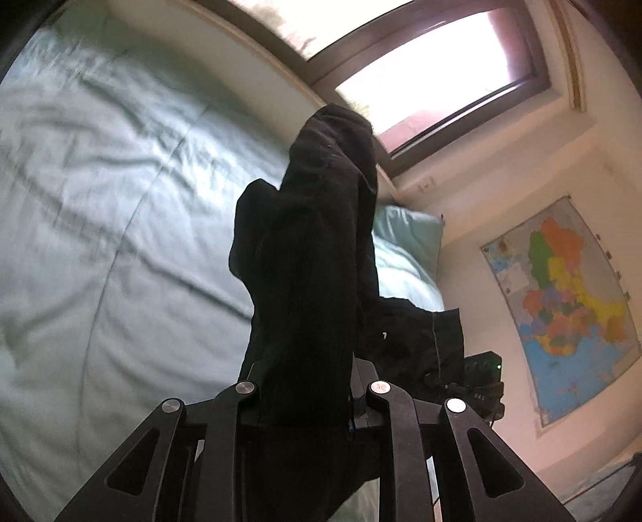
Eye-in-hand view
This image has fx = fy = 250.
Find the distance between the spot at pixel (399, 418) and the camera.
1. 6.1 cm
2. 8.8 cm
1
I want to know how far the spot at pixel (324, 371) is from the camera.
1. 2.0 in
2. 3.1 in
2
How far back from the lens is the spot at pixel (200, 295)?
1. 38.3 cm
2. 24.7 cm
1
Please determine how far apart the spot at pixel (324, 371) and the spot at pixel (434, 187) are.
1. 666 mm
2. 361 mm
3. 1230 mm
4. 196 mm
3
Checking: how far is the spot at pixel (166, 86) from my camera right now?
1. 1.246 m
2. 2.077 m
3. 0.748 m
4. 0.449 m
4
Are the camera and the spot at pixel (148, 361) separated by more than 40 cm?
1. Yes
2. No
2
